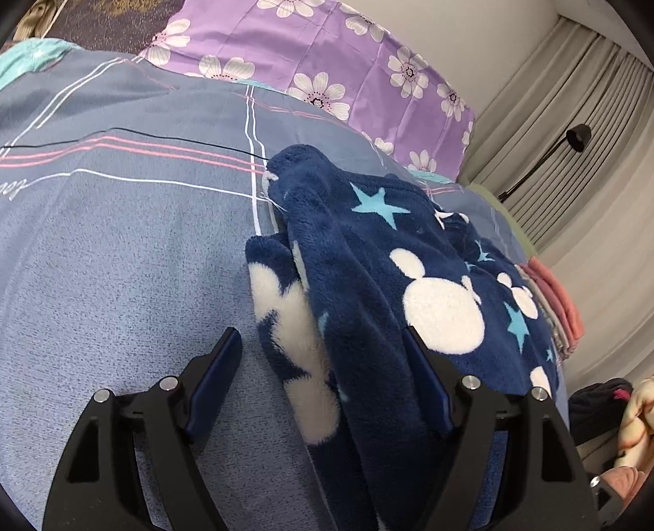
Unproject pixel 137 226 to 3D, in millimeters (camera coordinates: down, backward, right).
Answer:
(-23, -122, -111)

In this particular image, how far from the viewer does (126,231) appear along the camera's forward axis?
0.12 metres

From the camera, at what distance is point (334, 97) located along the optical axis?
77.9 centimetres

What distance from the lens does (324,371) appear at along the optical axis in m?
0.10

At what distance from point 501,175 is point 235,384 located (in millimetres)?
1686

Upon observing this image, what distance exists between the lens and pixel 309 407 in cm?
9.7

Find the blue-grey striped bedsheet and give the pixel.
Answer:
(114, 263)

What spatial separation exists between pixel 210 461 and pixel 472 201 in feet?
3.36

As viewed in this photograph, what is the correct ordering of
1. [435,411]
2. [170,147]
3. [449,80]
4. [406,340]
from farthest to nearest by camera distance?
[449,80]
[170,147]
[406,340]
[435,411]

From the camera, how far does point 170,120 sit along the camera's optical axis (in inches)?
8.66

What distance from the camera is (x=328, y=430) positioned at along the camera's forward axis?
91 millimetres

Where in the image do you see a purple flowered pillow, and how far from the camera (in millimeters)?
(325, 53), 684 millimeters

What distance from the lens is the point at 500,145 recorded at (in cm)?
122.2

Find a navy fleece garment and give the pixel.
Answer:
[367,263]

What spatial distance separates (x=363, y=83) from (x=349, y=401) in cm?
103.3

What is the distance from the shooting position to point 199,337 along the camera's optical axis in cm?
10.7

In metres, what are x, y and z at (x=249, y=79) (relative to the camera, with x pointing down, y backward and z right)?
(-0.566, -0.619, -0.232)

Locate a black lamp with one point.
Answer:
(578, 137)

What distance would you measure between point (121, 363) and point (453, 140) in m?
1.46

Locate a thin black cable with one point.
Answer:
[120,128]

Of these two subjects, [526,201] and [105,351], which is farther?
[526,201]

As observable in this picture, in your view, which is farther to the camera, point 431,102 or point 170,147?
point 431,102
